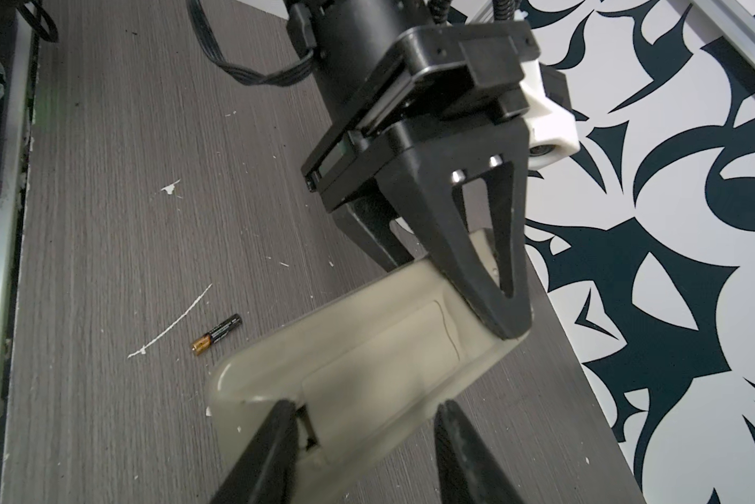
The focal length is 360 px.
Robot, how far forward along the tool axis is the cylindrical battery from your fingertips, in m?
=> About 0.166 m.
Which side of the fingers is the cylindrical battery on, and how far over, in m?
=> Left: 0.123 m.
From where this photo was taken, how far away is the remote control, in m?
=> About 0.111 m.
